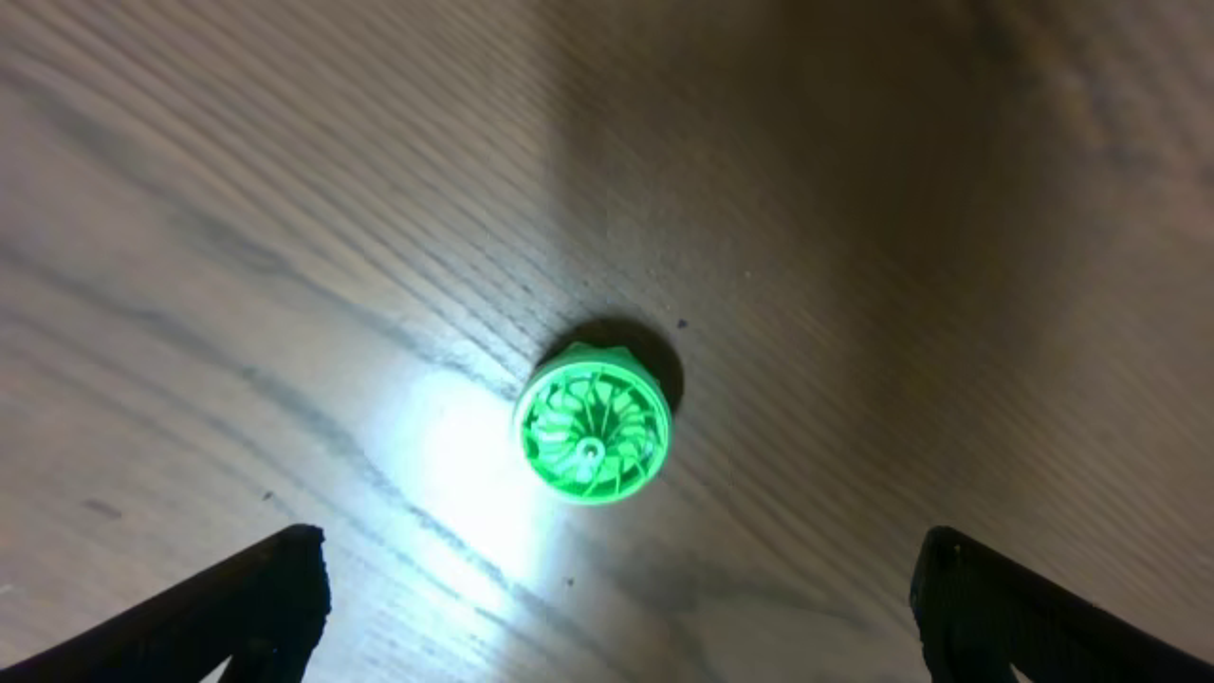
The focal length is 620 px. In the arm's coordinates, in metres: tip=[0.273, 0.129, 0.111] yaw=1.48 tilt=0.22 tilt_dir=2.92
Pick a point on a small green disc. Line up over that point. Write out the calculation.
Small green disc: pixel (592, 410)
Where the gripper would land: (599, 373)
Gap right in the picture ~ -0.002 m
Gap up in the picture ~ -0.013 m
Picture right, in the arm's axes = (cos(yaw), sin(yaw)) = (cos(1.48), sin(1.48)) = (0.091, 0.996)
Picture up, in the arm's axes = (-sin(yaw), cos(yaw)) = (-0.996, 0.091)
Move = gap right * picture right + gap up * picture up = -0.002 * (0.091, 0.996) + (-0.013) * (-0.996, 0.091) = (0.013, -0.003) m
Goal = tip + move = (0.273, 0.129) + (0.013, -0.003) = (0.286, 0.126) m
Distance to move = sqrt(0.013**2 + (-0.003)**2) = 0.013 m
Lined up already (within 0.02 m)? 0.013 < 0.02, so yes
